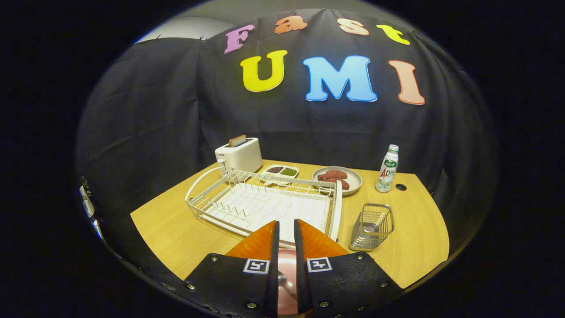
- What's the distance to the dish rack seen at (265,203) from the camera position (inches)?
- 18in.
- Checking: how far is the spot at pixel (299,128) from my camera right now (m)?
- 0.72m.
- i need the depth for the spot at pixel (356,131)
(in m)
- 0.62m.
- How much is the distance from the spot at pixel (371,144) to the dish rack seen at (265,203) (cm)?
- 57cm.
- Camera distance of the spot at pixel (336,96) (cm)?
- 59cm.
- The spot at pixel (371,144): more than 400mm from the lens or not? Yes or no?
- Yes.
